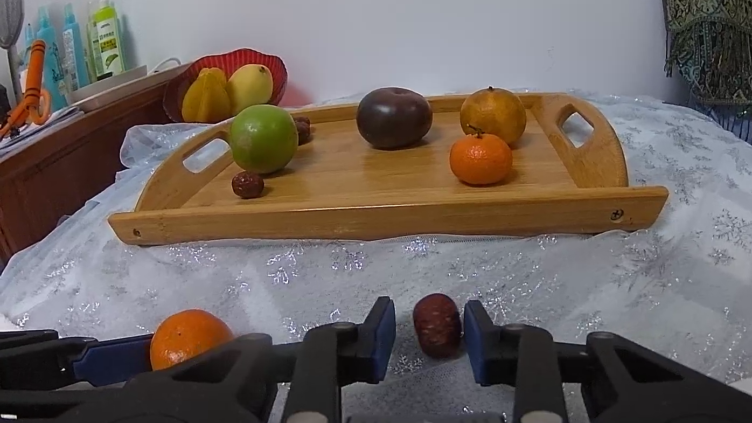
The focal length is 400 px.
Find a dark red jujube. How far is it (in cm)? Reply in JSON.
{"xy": [438, 332], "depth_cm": 14.5}
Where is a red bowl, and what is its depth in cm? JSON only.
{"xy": [227, 85], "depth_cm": 54.1}
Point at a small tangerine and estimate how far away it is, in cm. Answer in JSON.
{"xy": [480, 159], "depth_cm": 25.4}
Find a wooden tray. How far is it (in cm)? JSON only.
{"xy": [376, 219], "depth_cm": 21.8}
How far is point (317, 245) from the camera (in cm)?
22.2
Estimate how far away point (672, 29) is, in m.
0.576
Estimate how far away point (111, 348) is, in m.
0.126
